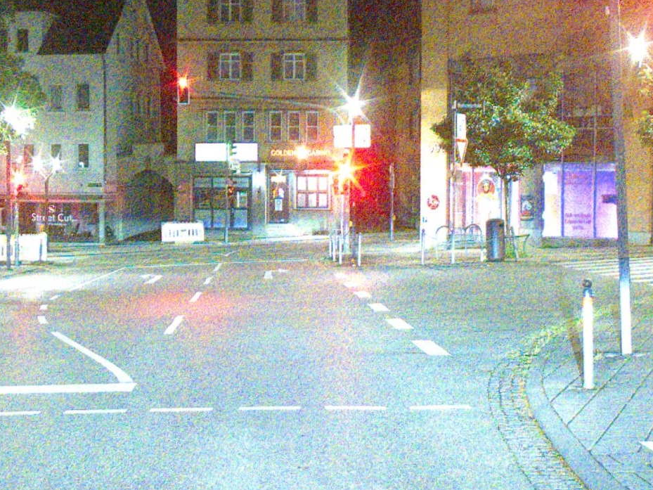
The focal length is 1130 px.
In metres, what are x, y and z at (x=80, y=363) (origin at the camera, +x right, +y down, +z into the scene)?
(-2.67, 1.22, 12.24)

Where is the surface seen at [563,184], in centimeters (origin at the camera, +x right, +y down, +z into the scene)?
(810, -197, 3911)

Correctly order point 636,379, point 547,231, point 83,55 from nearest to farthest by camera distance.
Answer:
1. point 636,379
2. point 547,231
3. point 83,55

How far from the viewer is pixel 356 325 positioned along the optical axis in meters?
16.3

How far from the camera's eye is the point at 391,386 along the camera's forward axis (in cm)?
1023

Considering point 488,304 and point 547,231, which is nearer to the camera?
point 488,304

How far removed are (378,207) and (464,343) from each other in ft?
194

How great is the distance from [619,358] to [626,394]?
212 cm

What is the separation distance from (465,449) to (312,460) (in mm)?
1070

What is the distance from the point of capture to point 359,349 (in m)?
13.2

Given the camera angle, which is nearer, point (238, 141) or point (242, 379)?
point (242, 379)

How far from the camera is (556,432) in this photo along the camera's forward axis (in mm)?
8181

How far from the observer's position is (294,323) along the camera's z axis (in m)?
16.6

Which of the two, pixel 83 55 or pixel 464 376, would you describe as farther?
pixel 83 55

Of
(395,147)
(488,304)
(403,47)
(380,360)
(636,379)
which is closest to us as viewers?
(636,379)

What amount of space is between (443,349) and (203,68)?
167ft

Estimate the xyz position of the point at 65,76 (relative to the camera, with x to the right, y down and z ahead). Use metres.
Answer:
(-14.14, -8.70, 60.87)

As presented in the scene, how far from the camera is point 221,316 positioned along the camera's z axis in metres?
18.3

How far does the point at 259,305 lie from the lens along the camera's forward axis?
66.2ft

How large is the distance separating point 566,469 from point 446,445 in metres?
0.89

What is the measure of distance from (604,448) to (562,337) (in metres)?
6.36

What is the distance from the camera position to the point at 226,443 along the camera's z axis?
307 inches

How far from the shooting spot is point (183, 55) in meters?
62.1
